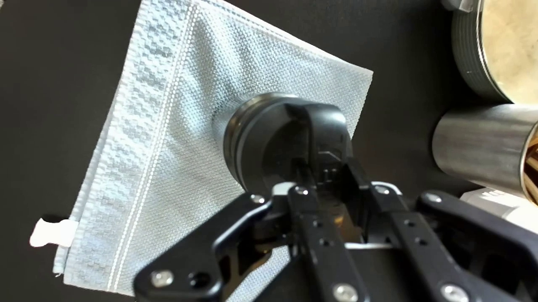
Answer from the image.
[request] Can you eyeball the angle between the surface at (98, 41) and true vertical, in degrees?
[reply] 90
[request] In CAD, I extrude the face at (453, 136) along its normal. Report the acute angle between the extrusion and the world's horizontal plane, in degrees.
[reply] 4
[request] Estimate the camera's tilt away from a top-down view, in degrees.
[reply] 18
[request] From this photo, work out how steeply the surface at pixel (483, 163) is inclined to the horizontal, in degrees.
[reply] 85
